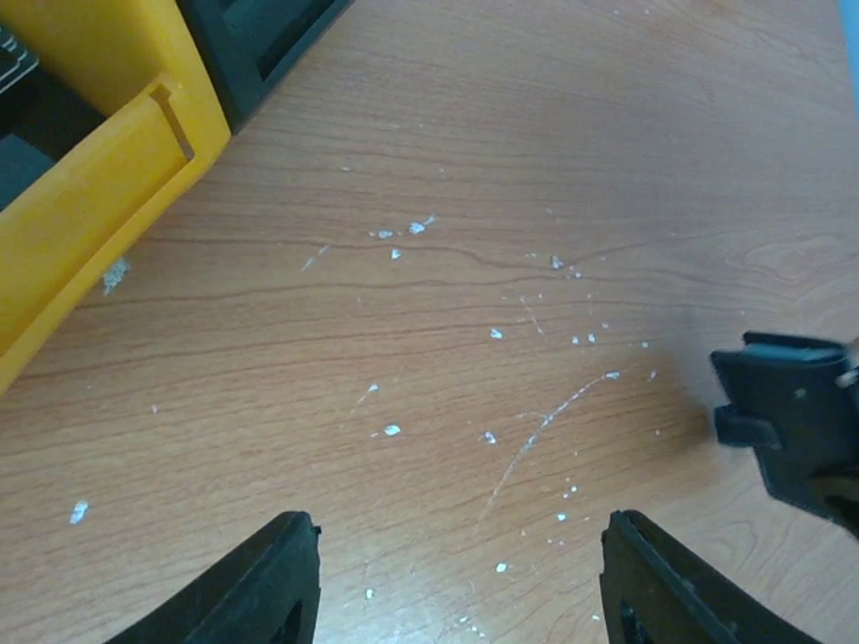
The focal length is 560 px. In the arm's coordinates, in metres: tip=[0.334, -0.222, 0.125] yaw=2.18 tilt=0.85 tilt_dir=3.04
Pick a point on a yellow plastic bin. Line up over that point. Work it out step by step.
Yellow plastic bin: at (124, 53)
Where the gripper would land: (256, 496)
Gap right in the picture ≈ -0.054 m
Gap up in the picture ≈ 0.115 m
Picture right, in the arm's axes = (cos(yaw), sin(yaw)) = (cos(2.18), sin(2.18)) = (-0.572, 0.820)
Picture up, in the arm's axes = (-sin(yaw), cos(yaw)) = (-0.820, -0.572)
Move = gap right · picture right + gap up · picture up = -0.054 · (-0.572, 0.820) + 0.115 · (-0.820, -0.572) = (-0.063, -0.110) m
Goal = tip + move = (0.334, -0.222) + (-0.063, -0.110) = (0.271, -0.332) m
Distance to move = √((-0.063)² + (-0.110)²) = 0.127 m
Lined up already (within 0.02 m)? 0.127 ≥ 0.02, so no
